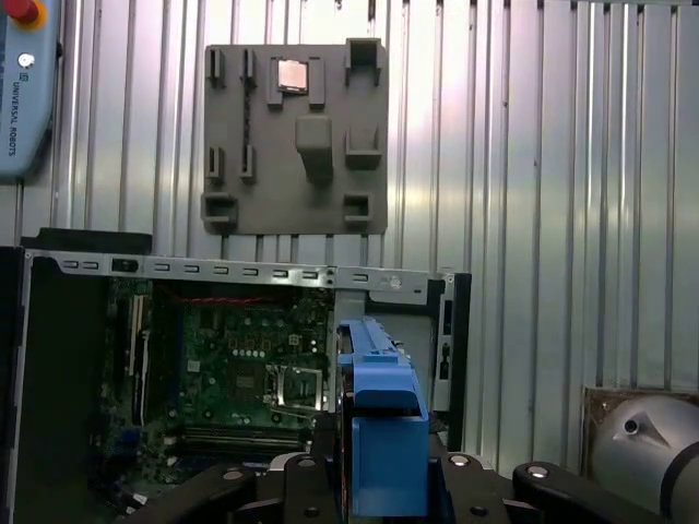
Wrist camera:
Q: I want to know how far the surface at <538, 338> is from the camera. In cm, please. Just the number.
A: 50.2
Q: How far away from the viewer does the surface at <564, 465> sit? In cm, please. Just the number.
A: 49.9
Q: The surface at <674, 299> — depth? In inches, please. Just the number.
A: 19.9
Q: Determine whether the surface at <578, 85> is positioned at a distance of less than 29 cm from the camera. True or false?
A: false
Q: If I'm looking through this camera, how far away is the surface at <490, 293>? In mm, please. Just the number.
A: 502
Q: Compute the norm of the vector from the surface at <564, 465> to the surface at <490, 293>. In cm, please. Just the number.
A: 21.8
